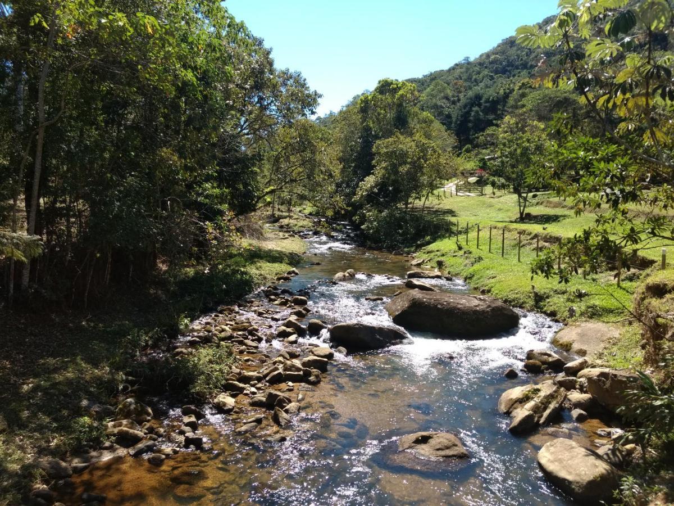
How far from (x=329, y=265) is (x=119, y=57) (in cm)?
1945

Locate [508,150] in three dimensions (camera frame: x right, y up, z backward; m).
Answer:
(14.69, 8.78, -39.06)

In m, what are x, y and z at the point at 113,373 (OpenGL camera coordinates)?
(-5.19, -2.78, -10.59)

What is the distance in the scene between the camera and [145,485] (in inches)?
297

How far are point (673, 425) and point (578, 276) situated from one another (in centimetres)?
1403

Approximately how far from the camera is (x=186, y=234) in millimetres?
15133

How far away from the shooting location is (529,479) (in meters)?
8.05

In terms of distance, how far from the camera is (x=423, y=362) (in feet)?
45.3

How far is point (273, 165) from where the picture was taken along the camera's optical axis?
102 feet

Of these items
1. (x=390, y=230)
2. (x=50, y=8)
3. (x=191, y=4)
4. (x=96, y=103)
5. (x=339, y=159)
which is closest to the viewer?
(x=50, y=8)

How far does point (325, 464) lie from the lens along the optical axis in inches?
334

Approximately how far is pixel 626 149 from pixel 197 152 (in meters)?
12.1

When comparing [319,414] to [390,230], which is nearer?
[319,414]

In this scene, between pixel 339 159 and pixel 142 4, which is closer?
pixel 142 4

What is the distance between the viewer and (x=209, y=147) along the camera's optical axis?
51.1 ft

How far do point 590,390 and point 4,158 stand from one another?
591 inches

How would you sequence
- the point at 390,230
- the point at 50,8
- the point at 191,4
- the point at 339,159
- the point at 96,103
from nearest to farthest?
1. the point at 50,8
2. the point at 96,103
3. the point at 191,4
4. the point at 390,230
5. the point at 339,159

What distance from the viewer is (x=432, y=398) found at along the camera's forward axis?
1130cm

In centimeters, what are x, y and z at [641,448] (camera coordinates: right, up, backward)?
(514, -331, -771)

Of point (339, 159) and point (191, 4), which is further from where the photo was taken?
point (339, 159)

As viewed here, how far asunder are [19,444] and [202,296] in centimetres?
1040

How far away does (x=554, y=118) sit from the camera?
28.5 feet

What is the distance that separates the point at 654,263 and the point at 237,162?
2000 centimetres
